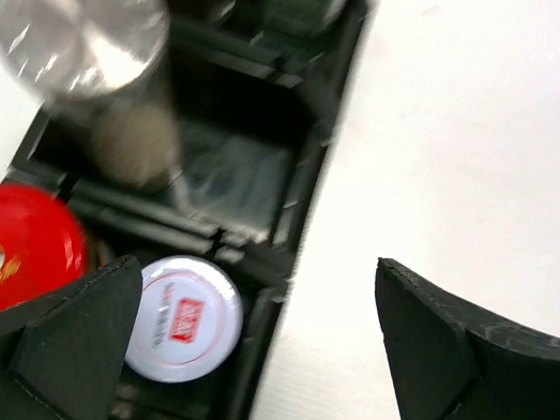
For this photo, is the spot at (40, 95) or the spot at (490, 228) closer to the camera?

The spot at (40, 95).

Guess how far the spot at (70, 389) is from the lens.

9.6 cm.

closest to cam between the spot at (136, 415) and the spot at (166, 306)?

The spot at (166, 306).

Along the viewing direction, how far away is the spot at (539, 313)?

34.4 cm.

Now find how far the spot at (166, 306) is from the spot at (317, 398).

15.4 cm.

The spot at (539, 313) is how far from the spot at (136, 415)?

32.1 cm.

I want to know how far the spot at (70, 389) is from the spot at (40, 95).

12.8 cm.

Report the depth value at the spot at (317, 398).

30.1 cm.

